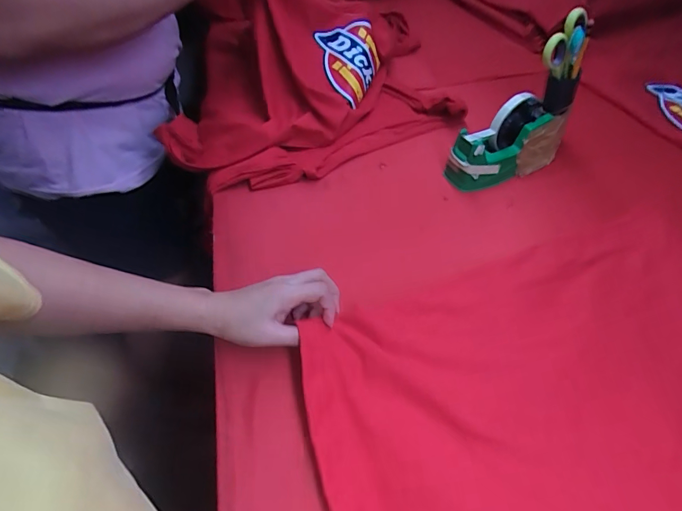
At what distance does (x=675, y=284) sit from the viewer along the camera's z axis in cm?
43.0

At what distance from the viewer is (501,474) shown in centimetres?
32.5

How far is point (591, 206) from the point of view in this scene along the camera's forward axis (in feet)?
1.679

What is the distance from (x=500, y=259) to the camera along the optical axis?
47.6cm

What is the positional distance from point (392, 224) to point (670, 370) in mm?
322

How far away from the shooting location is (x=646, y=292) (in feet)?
1.401

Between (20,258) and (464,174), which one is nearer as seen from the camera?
(20,258)

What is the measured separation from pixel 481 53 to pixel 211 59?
1.848ft

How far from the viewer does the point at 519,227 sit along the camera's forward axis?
1.633 feet

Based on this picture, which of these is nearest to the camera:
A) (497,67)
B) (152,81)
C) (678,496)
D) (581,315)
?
(678,496)

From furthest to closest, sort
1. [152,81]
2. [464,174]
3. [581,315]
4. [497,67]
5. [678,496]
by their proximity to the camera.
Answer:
[497,67] → [152,81] → [464,174] → [581,315] → [678,496]

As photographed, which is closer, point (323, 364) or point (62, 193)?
point (323, 364)

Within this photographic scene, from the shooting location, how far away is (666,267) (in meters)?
0.444

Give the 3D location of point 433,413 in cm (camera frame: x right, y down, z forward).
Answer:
(8.4, 14.3, 36.7)

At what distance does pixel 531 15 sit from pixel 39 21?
2.909 feet

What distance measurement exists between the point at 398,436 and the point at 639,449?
0.195m

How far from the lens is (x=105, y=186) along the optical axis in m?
0.635

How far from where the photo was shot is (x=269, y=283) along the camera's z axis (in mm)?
412

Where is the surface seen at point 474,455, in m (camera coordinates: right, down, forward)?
(0.112, 0.167, 0.338)

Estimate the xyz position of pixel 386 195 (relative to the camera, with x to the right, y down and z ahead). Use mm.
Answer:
(63, -84, 570)

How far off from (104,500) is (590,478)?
33.7 cm

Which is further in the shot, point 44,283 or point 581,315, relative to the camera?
point 581,315

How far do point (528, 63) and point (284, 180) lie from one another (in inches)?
25.77
